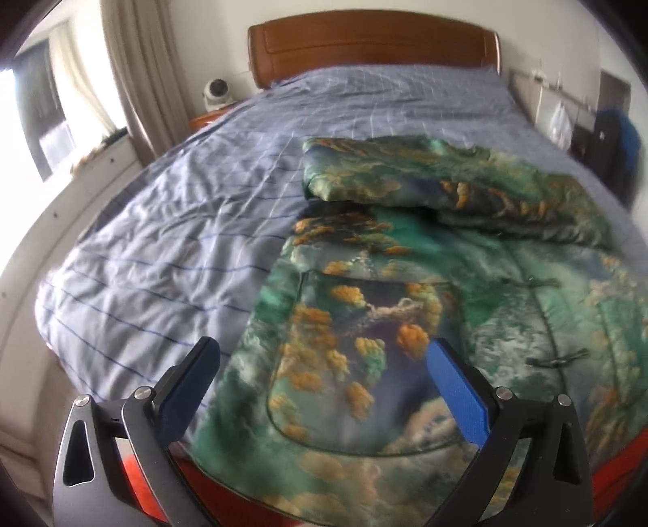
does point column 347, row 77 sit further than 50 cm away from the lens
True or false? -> true
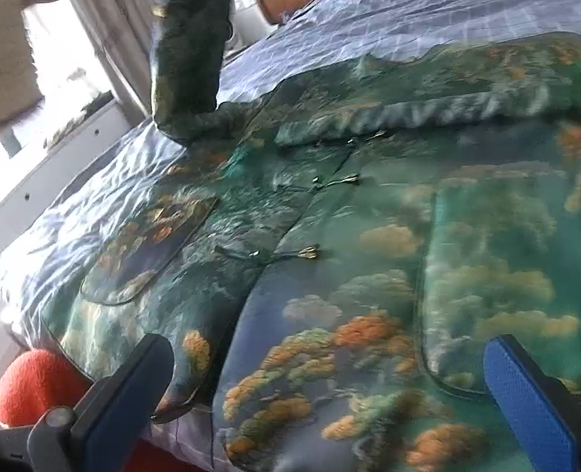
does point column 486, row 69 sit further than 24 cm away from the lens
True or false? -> true
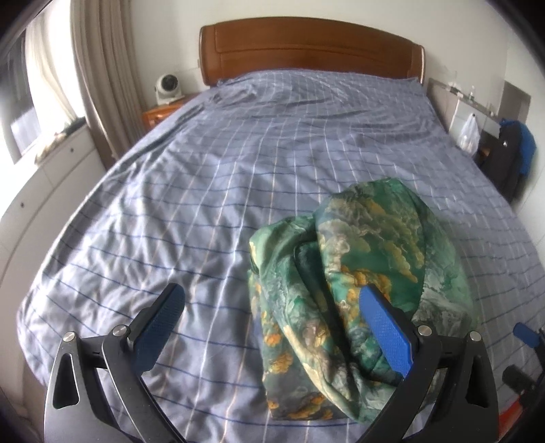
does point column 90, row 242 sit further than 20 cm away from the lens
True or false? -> true
